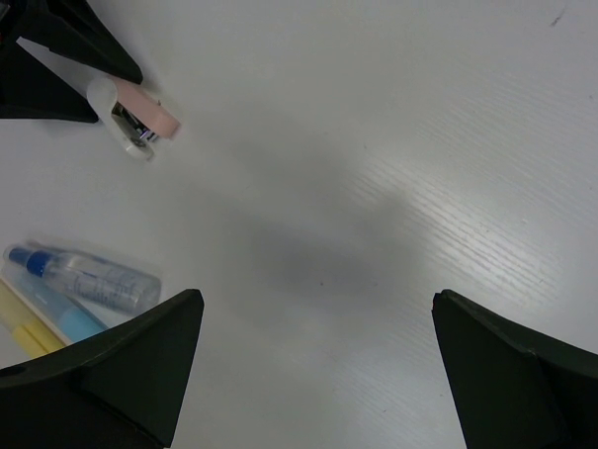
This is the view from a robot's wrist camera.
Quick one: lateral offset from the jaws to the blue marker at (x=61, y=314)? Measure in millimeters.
left by 218

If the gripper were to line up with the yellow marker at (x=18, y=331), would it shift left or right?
left

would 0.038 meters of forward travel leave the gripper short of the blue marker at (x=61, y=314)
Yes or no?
Yes

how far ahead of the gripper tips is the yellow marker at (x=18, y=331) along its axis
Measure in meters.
0.082

